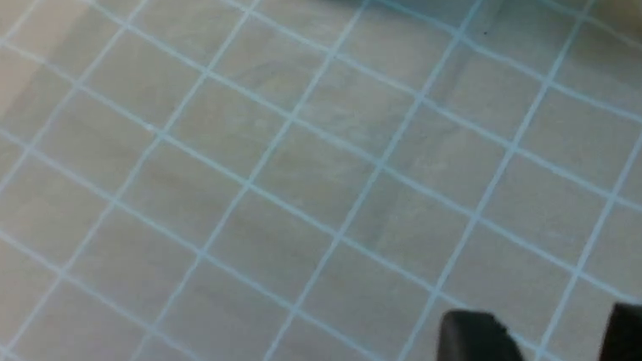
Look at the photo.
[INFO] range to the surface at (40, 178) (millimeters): 344
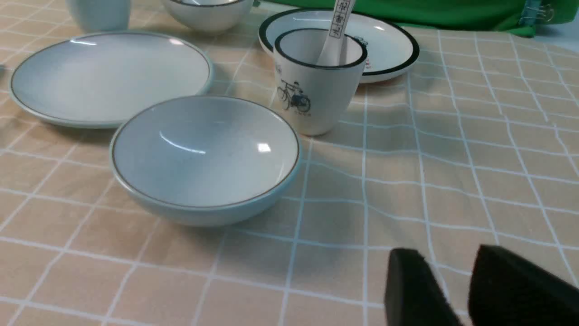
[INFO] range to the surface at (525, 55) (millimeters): 547
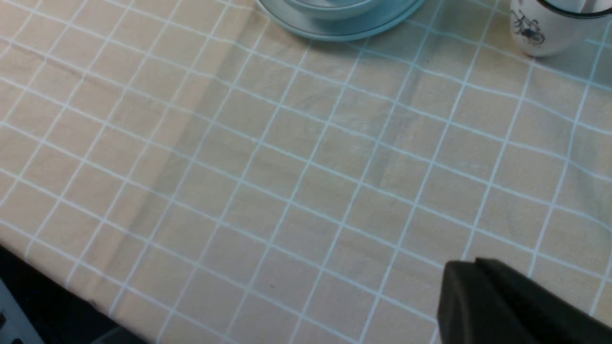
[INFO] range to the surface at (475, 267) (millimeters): 103
